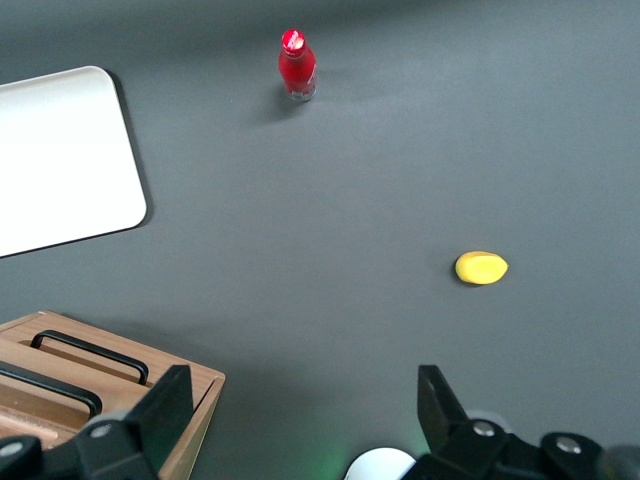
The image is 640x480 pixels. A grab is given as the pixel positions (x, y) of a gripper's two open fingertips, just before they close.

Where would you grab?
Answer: [[267, 46], [321, 60]]

